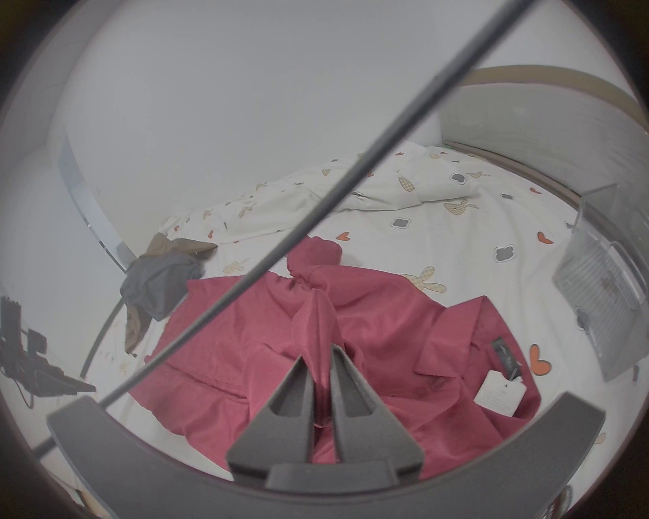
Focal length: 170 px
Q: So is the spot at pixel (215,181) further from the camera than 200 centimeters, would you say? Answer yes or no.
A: no
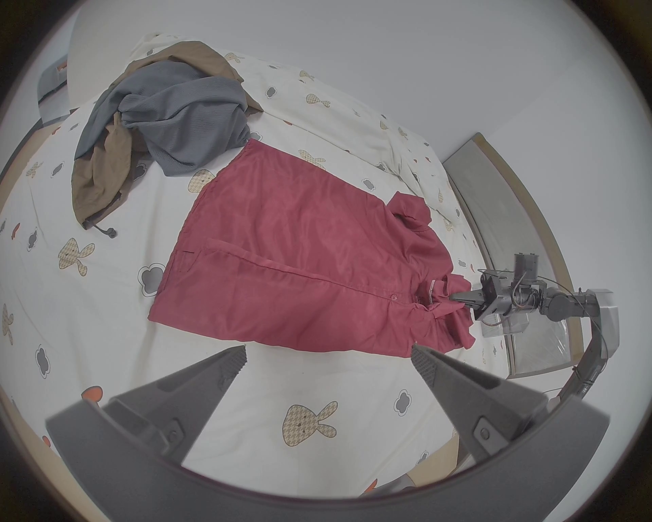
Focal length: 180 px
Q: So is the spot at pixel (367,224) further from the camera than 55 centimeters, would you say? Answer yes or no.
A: no
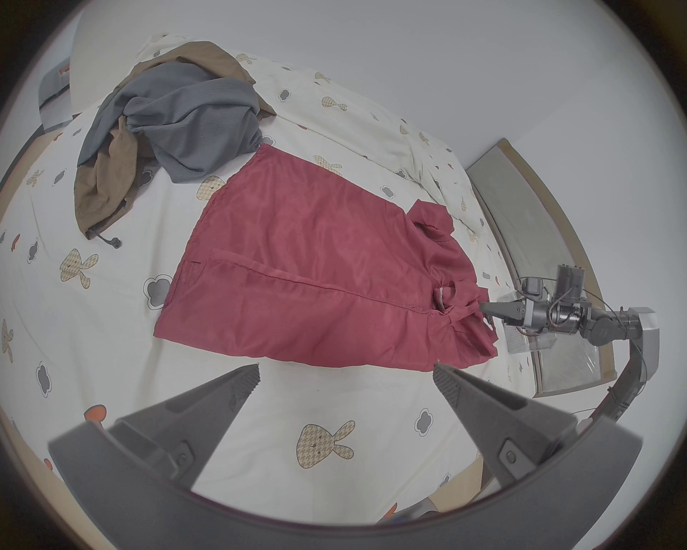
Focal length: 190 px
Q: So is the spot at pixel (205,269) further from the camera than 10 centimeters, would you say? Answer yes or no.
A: yes
